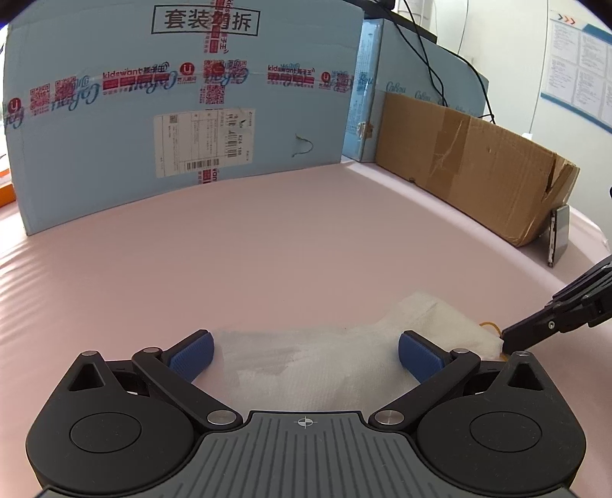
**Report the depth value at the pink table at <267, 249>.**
About 9 inches

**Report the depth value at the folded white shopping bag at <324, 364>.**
About 5 inches

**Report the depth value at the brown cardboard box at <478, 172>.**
About 13 inches

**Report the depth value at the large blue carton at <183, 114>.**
About 11 inches

